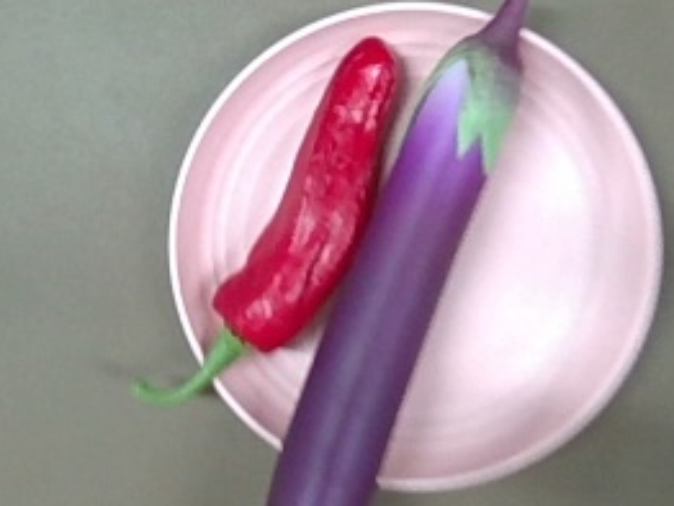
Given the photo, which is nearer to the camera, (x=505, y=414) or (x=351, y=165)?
(x=351, y=165)

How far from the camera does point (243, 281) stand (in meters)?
0.40

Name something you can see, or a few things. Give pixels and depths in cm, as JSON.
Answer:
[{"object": "plate", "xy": [572, 276], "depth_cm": 41.4}]

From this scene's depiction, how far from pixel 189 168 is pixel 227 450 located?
13.0 cm

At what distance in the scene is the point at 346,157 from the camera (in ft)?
1.28

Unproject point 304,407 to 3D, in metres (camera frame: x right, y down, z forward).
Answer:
(-0.013, 0.059, 0.387)

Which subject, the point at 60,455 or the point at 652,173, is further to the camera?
the point at 60,455

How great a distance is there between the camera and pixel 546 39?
415 mm

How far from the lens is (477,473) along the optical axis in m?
0.41

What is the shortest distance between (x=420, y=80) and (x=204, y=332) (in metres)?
0.14

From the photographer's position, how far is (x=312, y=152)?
0.40 meters

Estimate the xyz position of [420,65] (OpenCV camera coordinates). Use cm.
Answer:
(3.4, -7.7, 41.0)

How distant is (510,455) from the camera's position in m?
0.41

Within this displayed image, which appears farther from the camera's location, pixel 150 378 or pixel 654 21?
pixel 150 378

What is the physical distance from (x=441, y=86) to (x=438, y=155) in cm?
2.6

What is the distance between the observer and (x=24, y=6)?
440 mm

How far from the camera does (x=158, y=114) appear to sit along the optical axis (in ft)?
1.43

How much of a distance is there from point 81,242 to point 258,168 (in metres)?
0.09
